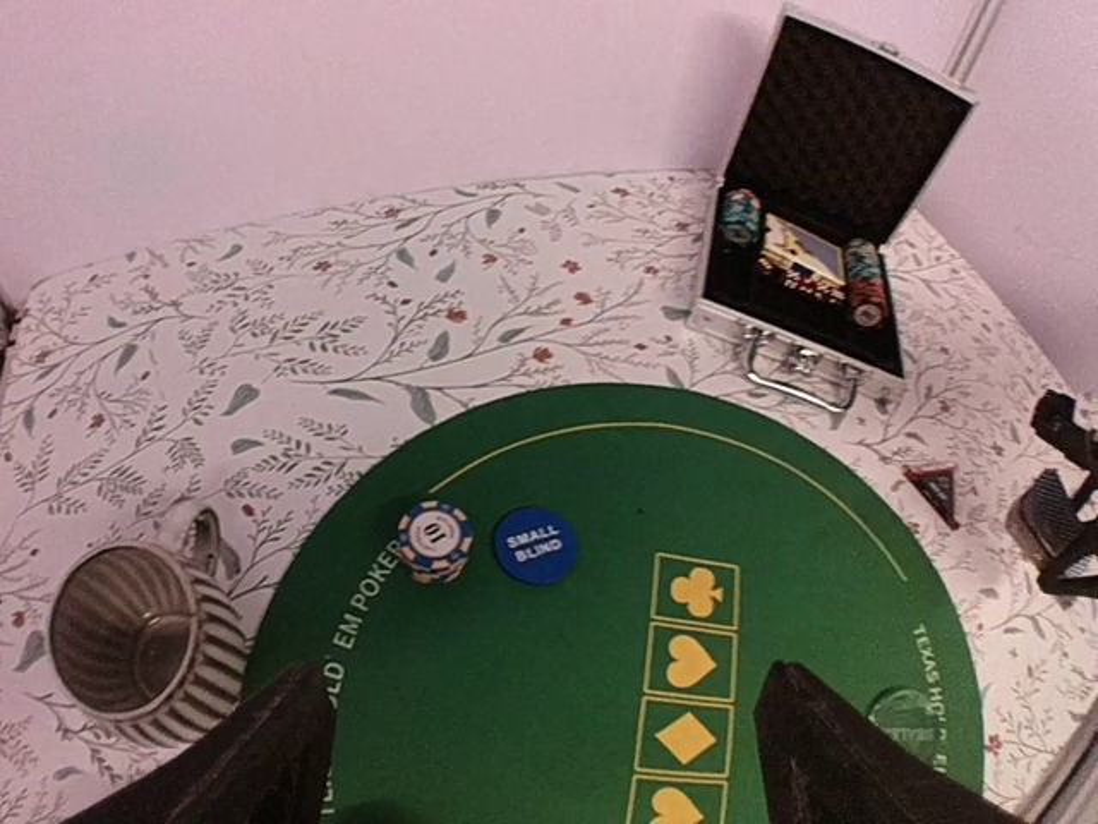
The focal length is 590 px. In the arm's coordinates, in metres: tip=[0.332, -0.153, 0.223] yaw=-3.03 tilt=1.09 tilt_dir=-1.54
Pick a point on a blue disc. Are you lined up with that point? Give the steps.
Blue disc: at (536, 539)
Spot straight below the gripper: (482, 752)
Error right in the picture ~ 0.026 m
Error up in the picture ~ 0.125 m
Picture right, in the arm's axes = (cos(yaw), sin(yaw)) = (cos(-3.03), sin(-3.03)) = (-0.994, -0.111)
Picture up, in the arm's axes = (-sin(yaw), cos(yaw)) = (0.111, -0.994)
Move = error right * picture right + error up * picture up = 0.026 * (-0.994, -0.111) + 0.125 * (0.111, -0.994) = (-0.012, -0.127) m
Goal = tip + move = (0.332, -0.153) + (-0.012, -0.127) = (0.320, -0.280) m
Length of the move = sqrt((-0.012)**2 + (-0.127)**2) = 0.128 m
Lined up (within 0.02 m)? 0.128 >= 0.02, so no
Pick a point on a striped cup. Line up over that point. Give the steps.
Striped cup: at (146, 639)
Spot straight below the gripper: (482, 752)
Error right in the picture ~ -0.191 m
Error up in the picture ~ 0.032 m
Picture right, in the arm's axes = (cos(yaw), sin(yaw)) = (cos(-3.03), sin(-3.03)) = (-0.994, -0.111)
Picture up, in the arm's axes = (-sin(yaw), cos(yaw)) = (0.111, -0.994)
Move = error right * picture right + error up * picture up = -0.191 * (-0.994, -0.111) + 0.032 * (0.111, -0.994) = (0.193, -0.011) m
Goal = tip + move = (0.332, -0.153) + (0.193, -0.011) = (0.525, -0.164) m
Length of the move = sqrt(0.193**2 + (-0.011)**2) = 0.193 m
Lined up before moving (within 0.02 m)? 0.193 >= 0.02, so no
